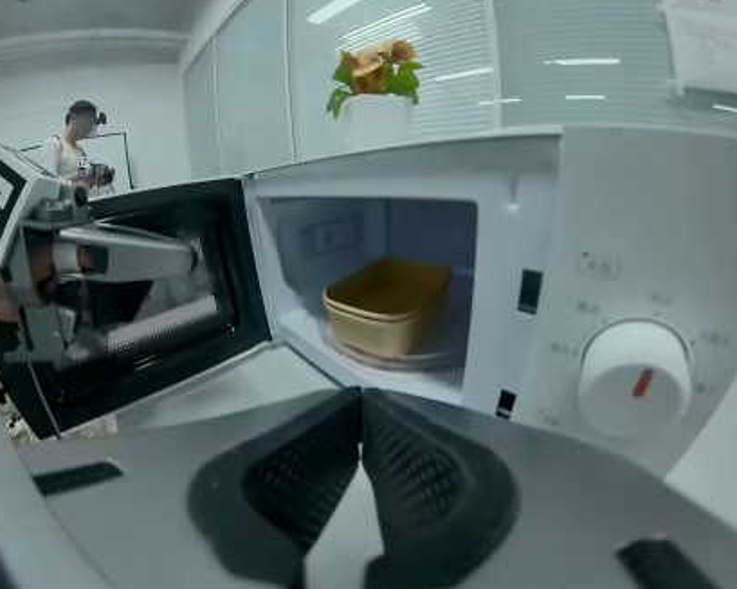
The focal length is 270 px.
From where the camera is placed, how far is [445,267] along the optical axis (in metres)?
0.351

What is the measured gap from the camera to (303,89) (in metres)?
1.144

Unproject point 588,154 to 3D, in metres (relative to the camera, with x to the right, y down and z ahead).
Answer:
(0.070, -0.042, 0.064)

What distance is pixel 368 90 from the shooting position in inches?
9.46

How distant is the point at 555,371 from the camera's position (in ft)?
0.324

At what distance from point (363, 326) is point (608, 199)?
0.231 metres

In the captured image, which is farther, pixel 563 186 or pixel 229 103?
pixel 229 103

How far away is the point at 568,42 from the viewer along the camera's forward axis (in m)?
0.462

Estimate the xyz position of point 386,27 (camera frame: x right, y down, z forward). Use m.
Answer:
(0.073, -1.039, 0.763)

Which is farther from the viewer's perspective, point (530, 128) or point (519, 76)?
point (519, 76)

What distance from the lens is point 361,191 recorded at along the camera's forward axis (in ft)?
0.589

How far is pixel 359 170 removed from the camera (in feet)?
0.564

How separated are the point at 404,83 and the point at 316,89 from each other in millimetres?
1192

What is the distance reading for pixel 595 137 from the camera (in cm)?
6.0

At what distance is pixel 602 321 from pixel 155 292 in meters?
0.403

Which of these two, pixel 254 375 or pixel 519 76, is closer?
pixel 254 375

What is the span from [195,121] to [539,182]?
127.33 inches

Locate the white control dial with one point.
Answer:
(635,377)
